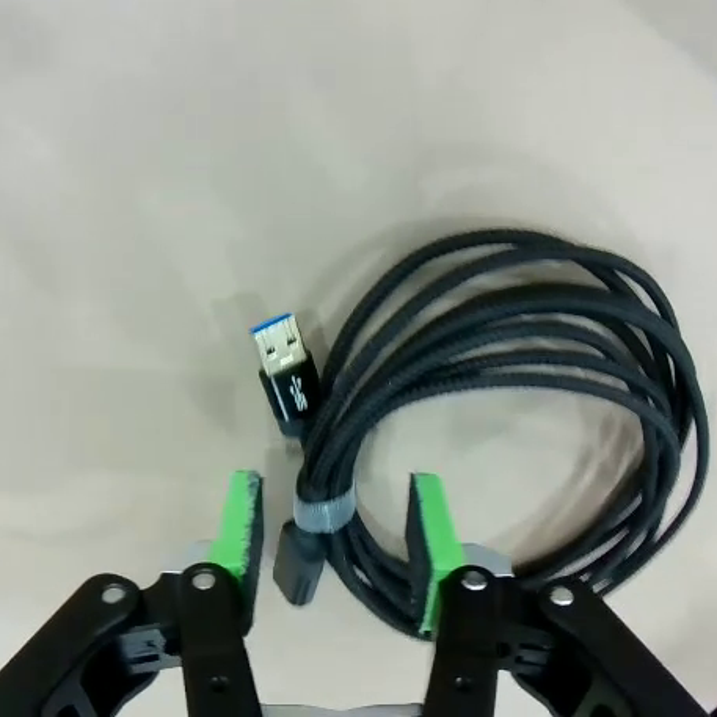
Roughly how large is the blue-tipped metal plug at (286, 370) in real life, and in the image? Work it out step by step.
Actual span ≈ 3.1 cm
Endpoints: (270, 320), (305, 425)
Span in pixels = √((305 − 270)² + (425 − 320)²) = 111 px
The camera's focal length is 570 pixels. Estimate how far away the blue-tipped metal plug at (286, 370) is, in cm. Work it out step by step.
Distance = focal length × actual span / span in pixels = 570 × 3.1 / 111 = 15.9 cm
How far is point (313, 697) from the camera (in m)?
0.222
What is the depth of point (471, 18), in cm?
12.2
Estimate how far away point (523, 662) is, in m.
0.093
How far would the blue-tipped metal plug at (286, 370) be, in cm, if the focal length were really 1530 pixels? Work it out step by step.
Distance = focal length × actual span / span in pixels = 1530 × 3.1 / 111 = 42.7 cm
